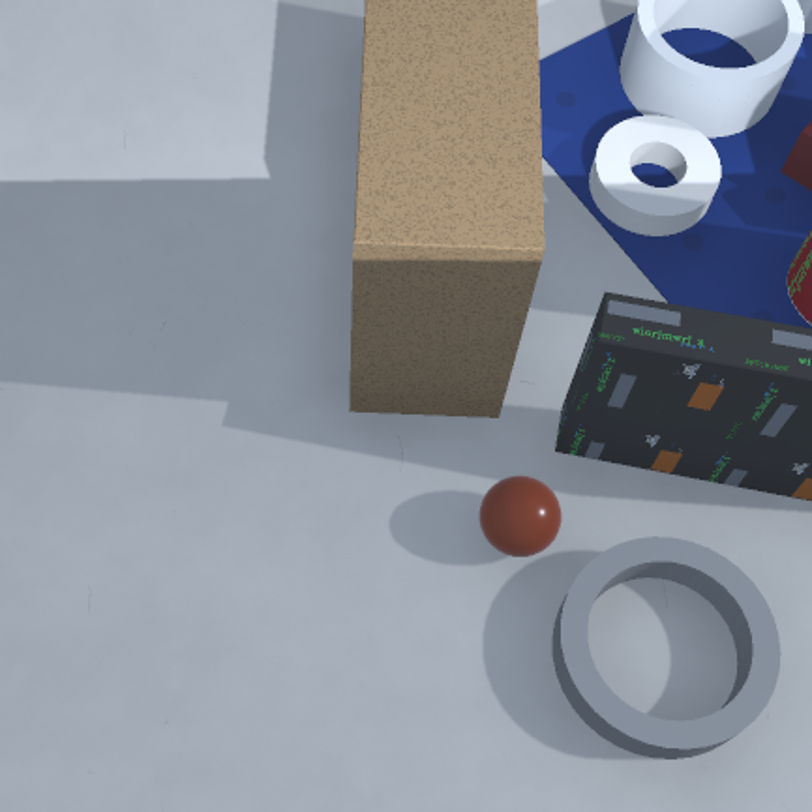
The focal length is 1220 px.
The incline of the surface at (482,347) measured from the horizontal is 90°.
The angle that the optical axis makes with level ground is 63°.
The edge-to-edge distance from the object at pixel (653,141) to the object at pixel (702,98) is 7 millimeters.
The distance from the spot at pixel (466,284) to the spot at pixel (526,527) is 124 millimeters.
